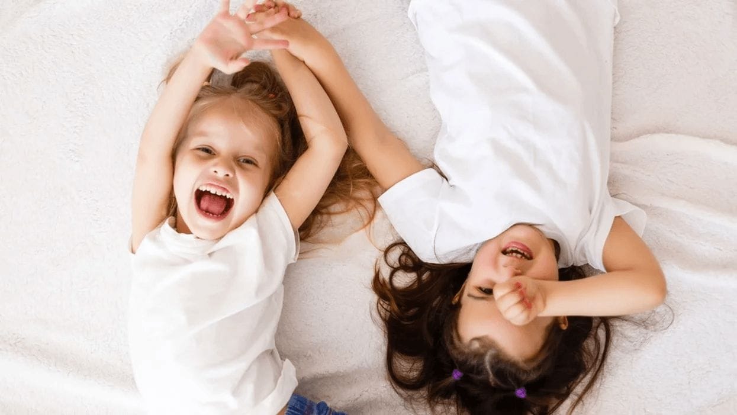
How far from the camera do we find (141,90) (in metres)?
1.28

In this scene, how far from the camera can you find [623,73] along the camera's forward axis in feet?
4.16

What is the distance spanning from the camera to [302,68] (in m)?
1.17

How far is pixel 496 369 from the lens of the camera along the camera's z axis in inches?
41.2

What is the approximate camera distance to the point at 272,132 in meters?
1.17

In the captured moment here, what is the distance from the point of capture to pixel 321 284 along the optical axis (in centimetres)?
128

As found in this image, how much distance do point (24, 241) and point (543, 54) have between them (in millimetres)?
1075

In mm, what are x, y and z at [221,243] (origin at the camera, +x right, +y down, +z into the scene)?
(-262, 63, 1136)

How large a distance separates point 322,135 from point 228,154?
0.17m

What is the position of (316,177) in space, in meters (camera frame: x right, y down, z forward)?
(-0.10, -0.05, 1.17)

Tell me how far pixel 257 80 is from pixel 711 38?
90 centimetres

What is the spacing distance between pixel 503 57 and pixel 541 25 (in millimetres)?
88

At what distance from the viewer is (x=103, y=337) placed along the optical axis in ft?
4.18

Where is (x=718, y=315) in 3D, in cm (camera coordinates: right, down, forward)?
(67, 21, 122)

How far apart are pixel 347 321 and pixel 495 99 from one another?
1.70 ft

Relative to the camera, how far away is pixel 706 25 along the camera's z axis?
4.13 feet

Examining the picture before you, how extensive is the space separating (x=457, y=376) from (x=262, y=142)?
0.54 metres

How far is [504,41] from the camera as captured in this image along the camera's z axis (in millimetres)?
1150
